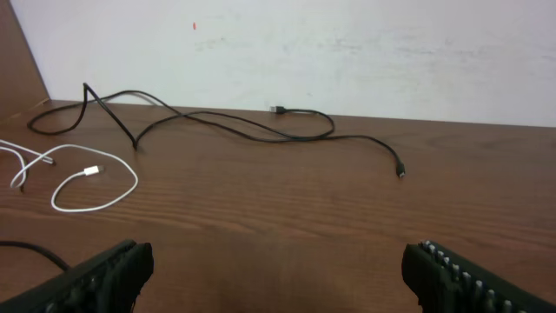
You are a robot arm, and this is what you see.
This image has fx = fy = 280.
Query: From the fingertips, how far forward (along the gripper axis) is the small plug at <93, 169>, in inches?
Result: 11.1 inches or so.
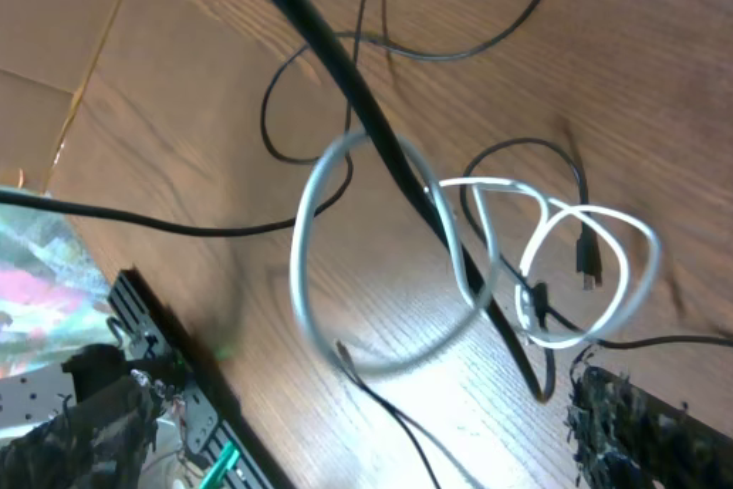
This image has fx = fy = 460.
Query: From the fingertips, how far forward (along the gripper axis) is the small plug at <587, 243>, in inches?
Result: 10.5 inches or so.
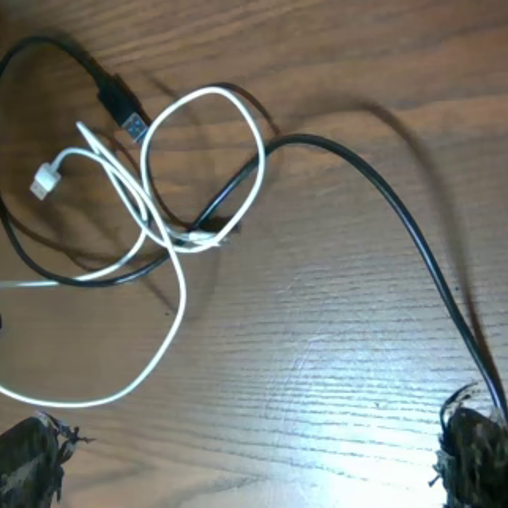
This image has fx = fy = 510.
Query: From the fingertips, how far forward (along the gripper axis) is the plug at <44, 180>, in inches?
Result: 10.3 inches or so.
